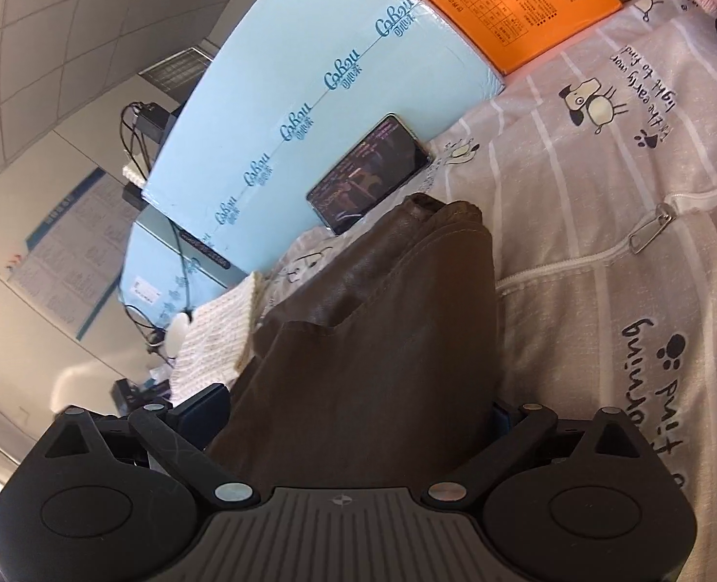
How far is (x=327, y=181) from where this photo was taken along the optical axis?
1.454ft

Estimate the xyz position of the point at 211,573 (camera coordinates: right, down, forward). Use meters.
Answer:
(-0.019, 0.038, 0.035)

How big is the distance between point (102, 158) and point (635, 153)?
121.35 inches

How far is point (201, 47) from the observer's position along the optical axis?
3148 millimetres

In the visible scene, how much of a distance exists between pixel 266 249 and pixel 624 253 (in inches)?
19.32

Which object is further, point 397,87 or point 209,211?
point 209,211

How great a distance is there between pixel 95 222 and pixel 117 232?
19.7 centimetres

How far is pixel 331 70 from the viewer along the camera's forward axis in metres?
0.355

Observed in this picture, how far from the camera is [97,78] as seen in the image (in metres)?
1.987

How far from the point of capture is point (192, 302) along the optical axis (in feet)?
2.336

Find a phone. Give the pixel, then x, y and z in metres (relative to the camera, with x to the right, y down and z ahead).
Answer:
[371, 171], at (0.017, -0.140, 0.412)

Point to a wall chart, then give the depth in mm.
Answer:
[70,239], 1873 mm

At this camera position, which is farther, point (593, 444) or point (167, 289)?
point (167, 289)

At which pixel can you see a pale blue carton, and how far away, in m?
[303,64], 0.353 m

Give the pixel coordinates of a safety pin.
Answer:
(651, 229)

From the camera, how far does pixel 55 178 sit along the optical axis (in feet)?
6.114

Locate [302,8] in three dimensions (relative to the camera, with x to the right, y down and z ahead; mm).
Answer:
(-56, -309, 306)

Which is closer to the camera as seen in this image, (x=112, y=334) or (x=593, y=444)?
(x=593, y=444)

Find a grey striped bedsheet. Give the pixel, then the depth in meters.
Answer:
(595, 181), 0.155 meters

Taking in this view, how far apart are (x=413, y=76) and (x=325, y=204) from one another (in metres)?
0.196

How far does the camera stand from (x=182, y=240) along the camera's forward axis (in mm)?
596

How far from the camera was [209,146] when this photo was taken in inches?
17.21
